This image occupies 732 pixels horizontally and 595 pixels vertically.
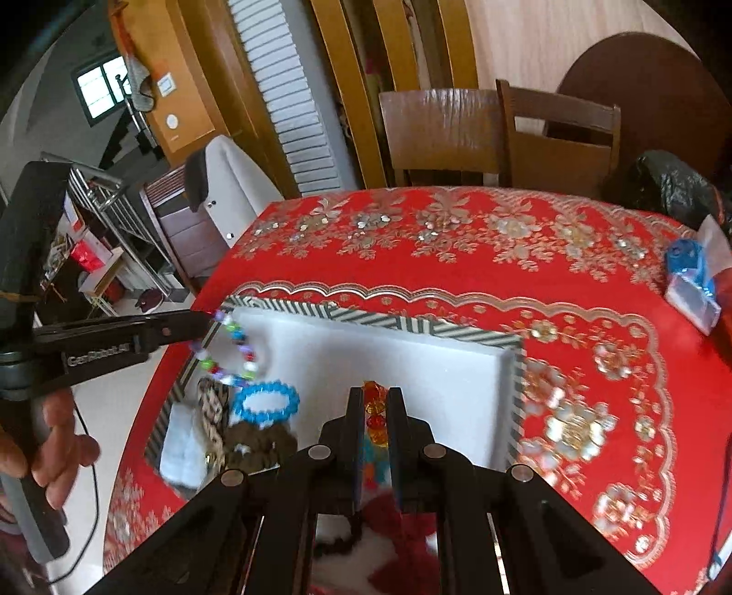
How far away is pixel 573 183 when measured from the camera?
57.6cm

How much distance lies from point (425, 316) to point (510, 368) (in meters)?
0.10

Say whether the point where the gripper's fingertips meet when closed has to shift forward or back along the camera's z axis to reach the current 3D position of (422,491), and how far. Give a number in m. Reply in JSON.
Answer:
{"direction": "back", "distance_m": 0.064}

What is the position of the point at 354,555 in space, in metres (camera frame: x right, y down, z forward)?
(-0.011, 0.176, 0.162)

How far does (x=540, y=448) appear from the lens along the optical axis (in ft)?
0.60

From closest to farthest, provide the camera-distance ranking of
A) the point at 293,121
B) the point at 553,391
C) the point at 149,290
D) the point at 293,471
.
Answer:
the point at 293,471
the point at 553,391
the point at 293,121
the point at 149,290

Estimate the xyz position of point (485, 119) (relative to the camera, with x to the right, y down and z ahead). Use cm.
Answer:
(32.2, -56.6, 57.8)

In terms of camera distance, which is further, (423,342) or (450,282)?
(450,282)

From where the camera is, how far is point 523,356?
19.4 cm

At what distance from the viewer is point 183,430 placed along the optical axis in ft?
0.70

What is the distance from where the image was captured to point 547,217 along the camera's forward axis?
1.131 feet

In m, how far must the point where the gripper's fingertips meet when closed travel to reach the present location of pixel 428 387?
0.12

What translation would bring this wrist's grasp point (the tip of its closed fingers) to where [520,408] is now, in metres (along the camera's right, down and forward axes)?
(0.107, 0.024, 0.046)

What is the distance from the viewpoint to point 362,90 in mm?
652

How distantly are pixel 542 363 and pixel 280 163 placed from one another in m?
1.06

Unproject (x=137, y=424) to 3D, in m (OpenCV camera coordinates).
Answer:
(-0.321, 0.139, 0.276)

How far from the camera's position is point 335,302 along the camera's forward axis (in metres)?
0.32

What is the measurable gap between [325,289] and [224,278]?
7.73 inches

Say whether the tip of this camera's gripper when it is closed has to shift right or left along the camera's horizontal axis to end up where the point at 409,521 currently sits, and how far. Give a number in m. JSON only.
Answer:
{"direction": "right", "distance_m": 0.026}

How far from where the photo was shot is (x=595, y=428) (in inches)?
6.92

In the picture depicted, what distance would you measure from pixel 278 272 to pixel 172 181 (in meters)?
0.67

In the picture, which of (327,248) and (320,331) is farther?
(327,248)

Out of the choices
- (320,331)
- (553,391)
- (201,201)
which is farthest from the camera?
(201,201)

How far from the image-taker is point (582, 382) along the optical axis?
0.667 feet

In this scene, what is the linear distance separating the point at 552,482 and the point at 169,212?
111.7 cm

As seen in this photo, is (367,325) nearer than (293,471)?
No

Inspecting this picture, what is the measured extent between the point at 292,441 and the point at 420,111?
0.85 m
